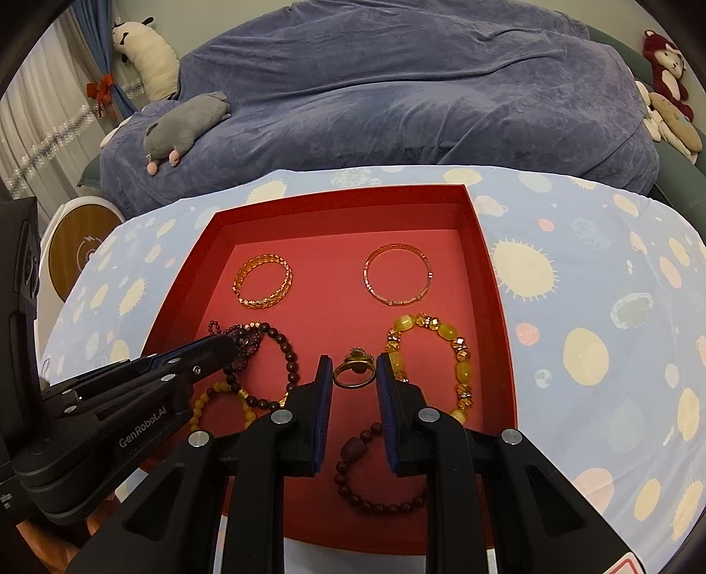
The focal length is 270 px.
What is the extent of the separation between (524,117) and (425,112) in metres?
0.293

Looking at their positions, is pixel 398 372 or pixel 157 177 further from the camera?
pixel 157 177

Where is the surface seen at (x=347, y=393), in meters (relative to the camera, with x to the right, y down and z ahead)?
(-0.004, 0.062, 0.169)

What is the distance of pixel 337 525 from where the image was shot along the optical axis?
119 millimetres

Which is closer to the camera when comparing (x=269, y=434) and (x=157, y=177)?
(x=269, y=434)

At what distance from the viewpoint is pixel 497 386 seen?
124 millimetres

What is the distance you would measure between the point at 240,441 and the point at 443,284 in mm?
178

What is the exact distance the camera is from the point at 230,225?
0.844ft

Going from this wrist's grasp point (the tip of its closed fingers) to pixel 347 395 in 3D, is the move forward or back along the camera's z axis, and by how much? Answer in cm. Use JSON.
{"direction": "forward", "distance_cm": 3.9}

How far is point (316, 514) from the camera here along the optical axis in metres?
0.125

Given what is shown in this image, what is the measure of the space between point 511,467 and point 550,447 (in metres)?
0.115

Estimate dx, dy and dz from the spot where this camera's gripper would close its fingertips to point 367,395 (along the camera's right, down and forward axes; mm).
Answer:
(7, 26, 37)

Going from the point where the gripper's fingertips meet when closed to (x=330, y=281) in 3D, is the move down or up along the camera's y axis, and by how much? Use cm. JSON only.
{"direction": "up", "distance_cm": 4.9}

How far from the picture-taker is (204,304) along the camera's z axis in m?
0.233

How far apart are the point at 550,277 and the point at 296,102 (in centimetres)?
102.4

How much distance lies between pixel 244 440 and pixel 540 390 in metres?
0.172

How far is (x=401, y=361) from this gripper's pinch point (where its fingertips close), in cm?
5.2

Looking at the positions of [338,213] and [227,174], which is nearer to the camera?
[338,213]

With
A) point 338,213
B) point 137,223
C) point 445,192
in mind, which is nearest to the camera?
point 445,192

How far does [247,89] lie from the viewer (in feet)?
3.016

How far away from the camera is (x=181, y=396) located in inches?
3.55

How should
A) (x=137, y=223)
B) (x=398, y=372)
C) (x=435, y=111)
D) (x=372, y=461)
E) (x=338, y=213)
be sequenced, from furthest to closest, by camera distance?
1. (x=435, y=111)
2. (x=137, y=223)
3. (x=338, y=213)
4. (x=398, y=372)
5. (x=372, y=461)

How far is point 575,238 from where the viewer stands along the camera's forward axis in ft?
0.675

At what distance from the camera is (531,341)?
16.2 centimetres

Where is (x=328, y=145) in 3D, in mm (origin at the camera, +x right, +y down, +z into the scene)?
(-69, -410, 663)

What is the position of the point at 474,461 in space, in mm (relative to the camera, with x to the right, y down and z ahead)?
(35, 48, 64)

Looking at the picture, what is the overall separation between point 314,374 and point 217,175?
0.834 metres
